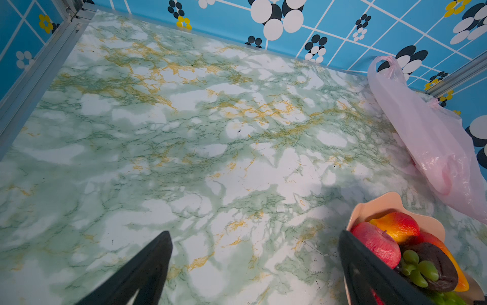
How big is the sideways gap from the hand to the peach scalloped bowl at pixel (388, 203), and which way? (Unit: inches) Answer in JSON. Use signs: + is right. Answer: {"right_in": 9.8}
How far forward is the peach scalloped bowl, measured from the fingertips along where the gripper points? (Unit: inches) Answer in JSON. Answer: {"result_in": 6.6}
